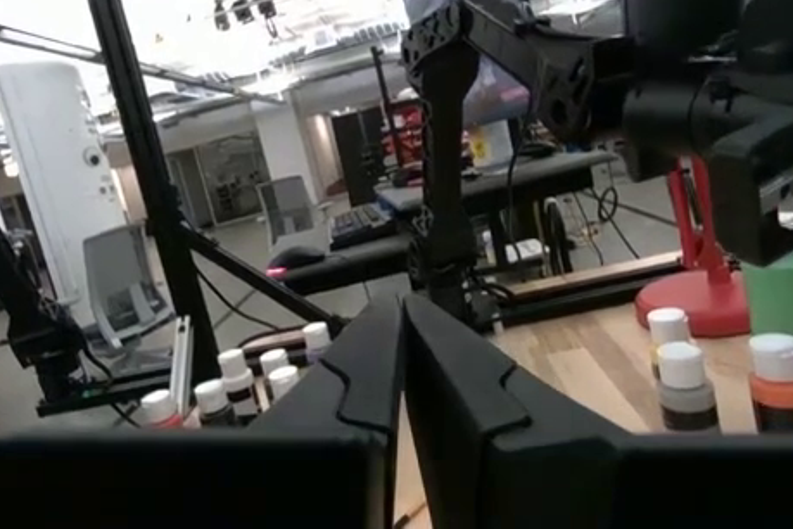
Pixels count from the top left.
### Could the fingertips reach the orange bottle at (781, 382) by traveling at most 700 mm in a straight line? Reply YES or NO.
YES

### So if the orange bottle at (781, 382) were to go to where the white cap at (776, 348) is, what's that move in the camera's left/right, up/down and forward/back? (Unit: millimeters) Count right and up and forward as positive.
[-2, 21, 2]

